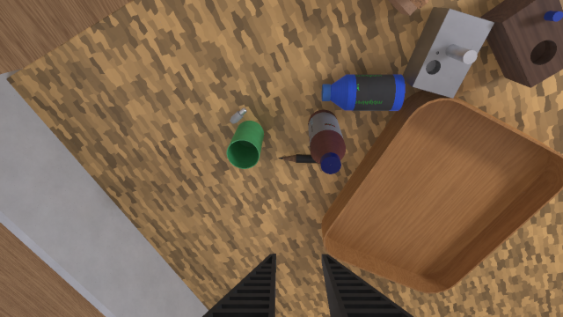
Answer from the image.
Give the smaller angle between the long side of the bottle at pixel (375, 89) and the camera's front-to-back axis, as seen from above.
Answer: about 84 deg
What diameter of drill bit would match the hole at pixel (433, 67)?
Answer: about 22 mm
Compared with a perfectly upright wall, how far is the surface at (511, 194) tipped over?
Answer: about 90 deg
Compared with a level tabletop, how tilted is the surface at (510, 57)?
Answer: about 90 deg
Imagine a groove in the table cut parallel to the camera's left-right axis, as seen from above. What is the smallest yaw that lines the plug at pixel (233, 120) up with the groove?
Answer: about 43 deg
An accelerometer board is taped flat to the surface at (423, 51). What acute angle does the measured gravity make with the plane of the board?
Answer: about 1 deg
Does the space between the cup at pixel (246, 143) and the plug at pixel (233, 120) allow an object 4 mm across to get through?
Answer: yes
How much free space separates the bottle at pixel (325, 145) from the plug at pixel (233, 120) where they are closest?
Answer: about 120 mm
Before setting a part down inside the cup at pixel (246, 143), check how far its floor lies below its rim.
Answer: about 83 mm
